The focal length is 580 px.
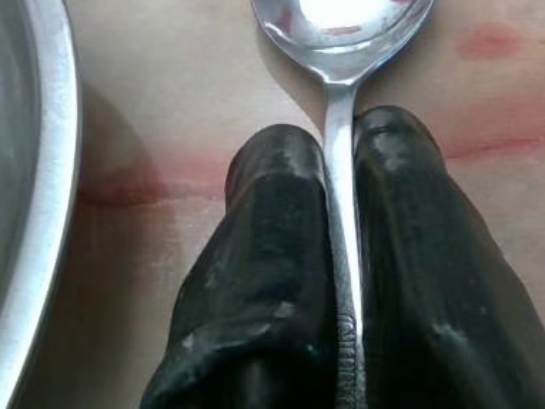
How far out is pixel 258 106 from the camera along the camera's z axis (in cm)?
11.2

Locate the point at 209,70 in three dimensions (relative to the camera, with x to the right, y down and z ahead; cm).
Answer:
(-1.3, -2.7, 11.8)

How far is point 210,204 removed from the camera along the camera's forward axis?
104mm

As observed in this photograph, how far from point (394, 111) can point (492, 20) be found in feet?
0.141

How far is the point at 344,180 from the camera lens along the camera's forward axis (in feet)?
0.295

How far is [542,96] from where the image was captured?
0.106 meters

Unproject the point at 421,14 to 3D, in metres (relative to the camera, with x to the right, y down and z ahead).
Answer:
(0.028, -0.035, 0.106)

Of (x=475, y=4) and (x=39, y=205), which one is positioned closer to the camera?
(x=39, y=205)

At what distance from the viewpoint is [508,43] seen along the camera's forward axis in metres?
0.113

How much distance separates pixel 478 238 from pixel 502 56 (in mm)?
62

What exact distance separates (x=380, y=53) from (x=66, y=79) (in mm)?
57

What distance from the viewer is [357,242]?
0.266 feet

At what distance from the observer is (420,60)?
113mm

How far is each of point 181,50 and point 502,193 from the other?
7.0 centimetres

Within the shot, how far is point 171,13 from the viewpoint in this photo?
0.127m

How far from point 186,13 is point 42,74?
0.183ft

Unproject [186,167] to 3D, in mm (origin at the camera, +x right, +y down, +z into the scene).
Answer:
(-16, -7, 107)

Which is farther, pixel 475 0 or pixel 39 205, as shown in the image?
pixel 475 0

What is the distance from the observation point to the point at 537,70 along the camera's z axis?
0.109m

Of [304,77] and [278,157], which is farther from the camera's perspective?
[304,77]
